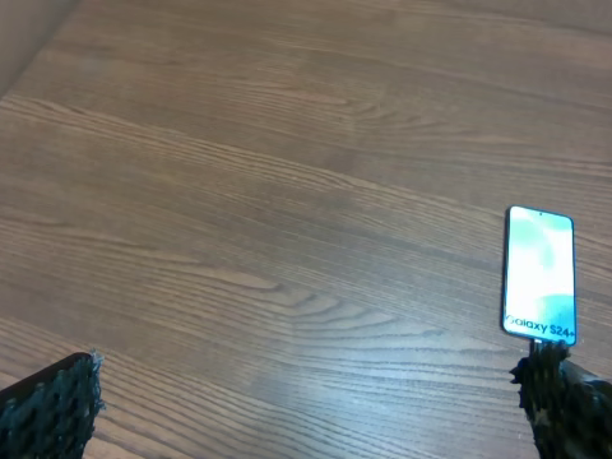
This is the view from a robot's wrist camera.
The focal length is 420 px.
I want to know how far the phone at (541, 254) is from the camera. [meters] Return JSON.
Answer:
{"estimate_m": 0.475}
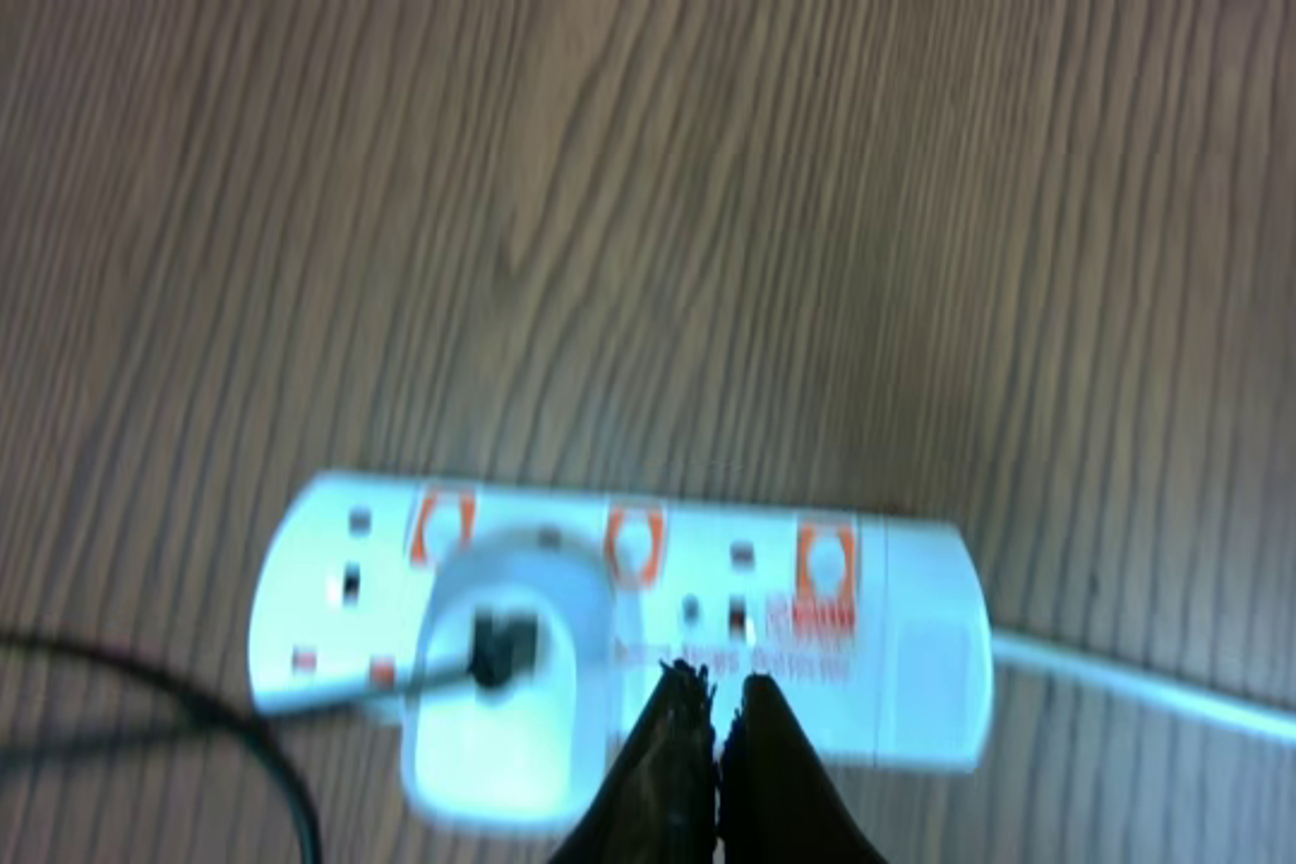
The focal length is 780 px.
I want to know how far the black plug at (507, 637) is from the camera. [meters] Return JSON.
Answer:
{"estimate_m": 0.189}
